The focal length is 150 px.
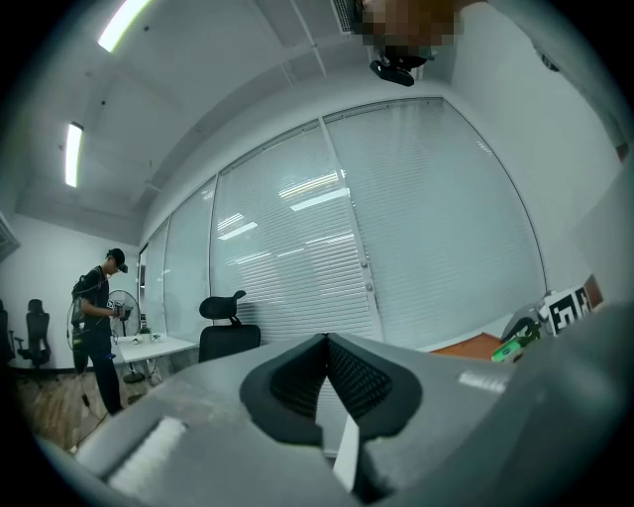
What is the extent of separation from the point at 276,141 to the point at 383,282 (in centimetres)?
127.2

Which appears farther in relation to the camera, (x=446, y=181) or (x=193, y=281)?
(x=193, y=281)

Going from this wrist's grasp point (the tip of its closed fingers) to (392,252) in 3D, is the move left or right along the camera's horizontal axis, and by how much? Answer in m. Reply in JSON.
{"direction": "right", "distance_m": 0.333}

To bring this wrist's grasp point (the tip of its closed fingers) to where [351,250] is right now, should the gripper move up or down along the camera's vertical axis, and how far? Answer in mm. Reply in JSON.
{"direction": "up", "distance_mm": 72}

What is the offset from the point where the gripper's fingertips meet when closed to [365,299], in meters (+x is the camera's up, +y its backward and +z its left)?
(-0.152, -0.531, -0.202)

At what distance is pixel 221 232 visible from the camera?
1017 mm

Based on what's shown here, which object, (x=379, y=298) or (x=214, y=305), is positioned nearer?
(x=379, y=298)

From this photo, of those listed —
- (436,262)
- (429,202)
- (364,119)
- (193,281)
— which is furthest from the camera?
(193,281)

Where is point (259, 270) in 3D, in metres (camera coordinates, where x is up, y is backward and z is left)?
(-0.100, -0.846, 0.351)

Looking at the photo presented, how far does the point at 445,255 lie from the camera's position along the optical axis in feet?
1.856

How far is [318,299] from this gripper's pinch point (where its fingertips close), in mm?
623

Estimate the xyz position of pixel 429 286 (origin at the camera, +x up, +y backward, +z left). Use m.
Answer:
(-0.146, -0.570, -0.494)

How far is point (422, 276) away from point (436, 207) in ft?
1.156

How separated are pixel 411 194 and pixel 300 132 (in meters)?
0.936

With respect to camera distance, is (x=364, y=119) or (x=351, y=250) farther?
(x=364, y=119)

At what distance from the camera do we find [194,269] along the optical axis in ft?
3.501

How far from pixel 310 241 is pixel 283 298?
338mm

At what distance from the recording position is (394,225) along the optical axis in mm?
660

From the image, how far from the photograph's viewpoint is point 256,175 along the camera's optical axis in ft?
3.299

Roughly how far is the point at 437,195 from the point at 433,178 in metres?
0.104

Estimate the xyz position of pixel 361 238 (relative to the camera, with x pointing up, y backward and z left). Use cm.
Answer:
(7.6, -69.4, -20.3)

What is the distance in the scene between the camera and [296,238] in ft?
2.628

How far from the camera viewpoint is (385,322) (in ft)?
1.972

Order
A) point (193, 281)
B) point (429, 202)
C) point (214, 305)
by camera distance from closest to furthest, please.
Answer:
point (429, 202) → point (214, 305) → point (193, 281)

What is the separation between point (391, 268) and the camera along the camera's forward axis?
63.5 cm

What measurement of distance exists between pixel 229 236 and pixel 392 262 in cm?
104.9

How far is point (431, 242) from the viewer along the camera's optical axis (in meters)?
0.596
